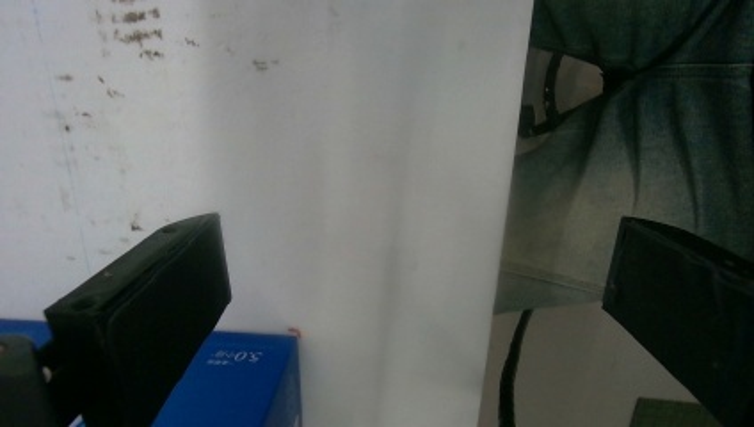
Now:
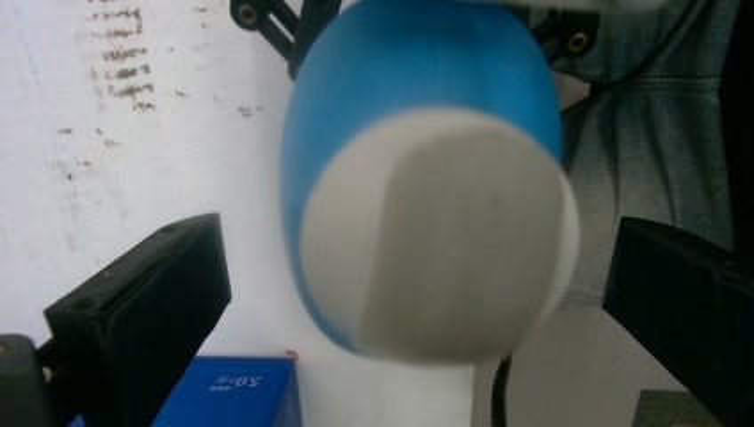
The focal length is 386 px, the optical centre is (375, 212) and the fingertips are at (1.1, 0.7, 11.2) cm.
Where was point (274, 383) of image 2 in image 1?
[275, 361]
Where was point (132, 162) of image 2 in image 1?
[135, 116]
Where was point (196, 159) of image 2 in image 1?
[204, 115]
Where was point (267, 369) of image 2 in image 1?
[268, 345]
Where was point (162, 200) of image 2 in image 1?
[165, 158]
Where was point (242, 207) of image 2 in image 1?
[249, 171]
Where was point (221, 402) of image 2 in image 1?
[219, 377]
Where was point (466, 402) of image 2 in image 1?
[475, 396]
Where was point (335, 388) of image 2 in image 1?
[337, 370]
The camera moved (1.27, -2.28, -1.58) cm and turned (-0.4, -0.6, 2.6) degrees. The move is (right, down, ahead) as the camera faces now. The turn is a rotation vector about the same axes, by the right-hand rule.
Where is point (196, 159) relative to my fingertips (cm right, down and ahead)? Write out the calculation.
Match in image 1: (204, 115)
Lens distortion: small
Without the rotation = (204, 115) rotated by (0.4, 0.6, -2.6) degrees = (204, 120)
Shift in y = 120 - 159 = -39 px
Pixels from centre = 120 - 212 = -92 px
Depth = (focal length * move down - pixels from centre * move ahead) / shift = (386 * (-2.28) - (-92) * (-1.58)) / (-39) = (-880.08 - 145.36) / (-39) = -1025.44 / (-39) = 26.3 cm
Right of the camera = (x - centre x) * depth / focal length = (196 - 375) * 26.3 / 386 = -12.2 cm
Down from the camera = (y - centre y) * depth / focal length = (159 - 212) * 26.3 / 386 = -3.6 cm
Offset = (right, down, depth) - fingertips = (-12.2, -3.6, 26.3) - (1.1, 0.7, 11.2) = (-13.3, -4.3, 15.1) cm
Is that point where the fingertips would close? no
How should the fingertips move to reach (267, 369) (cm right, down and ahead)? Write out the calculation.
Match in image 1: (268, 345)
Lens distortion: small
Without the rotation = (268, 345) rotated by (0.4, 0.6, -2.6) degrees = (279, 346)
Shift in y = 346 - 369 = -23 px
Pixels from centre = 346 - 212 = 134 px
Depth = (focal length * move down - pixels from centre * move ahead) / shift = (386 * (-2.28) - 134 * (-1.58)) / (-23) = (-880.08 - (-211.72)) / (-23) = -668.36 / (-23) = 29.1 cm
Right of the camera = (x - centre x) * depth / focal length = (267 - 375) * 29.1 / 386 = -8.1 cm
Down from the camera = (y - centre y) * depth / focal length = (369 - 212) * 29.1 / 386 = 11.8 cm
Offset = (right, down, depth) - fingertips = (-8.1, 11.8, 29.1) - (1.1, 0.7, 11.2) = (-9.2, 11.1, 17.9) cm
Is that point where the fingertips would close? no
